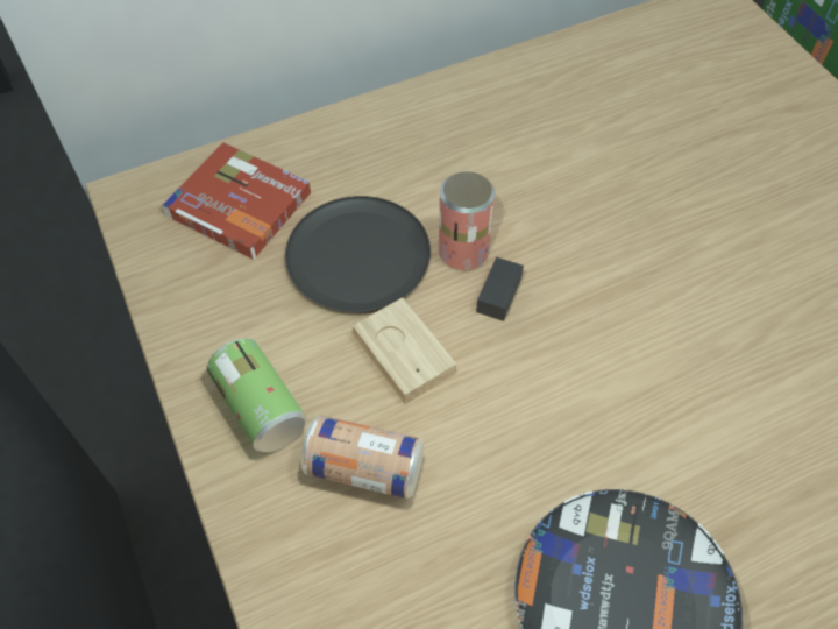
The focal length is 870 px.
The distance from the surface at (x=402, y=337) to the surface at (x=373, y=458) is 184 mm.
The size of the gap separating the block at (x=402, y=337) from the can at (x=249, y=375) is 109 mm.
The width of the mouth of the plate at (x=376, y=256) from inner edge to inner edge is 185 mm.
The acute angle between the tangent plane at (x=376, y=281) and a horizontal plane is 0 degrees.
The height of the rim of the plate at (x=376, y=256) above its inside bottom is 10 mm.
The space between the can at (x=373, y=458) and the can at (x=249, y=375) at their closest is 14 mm.
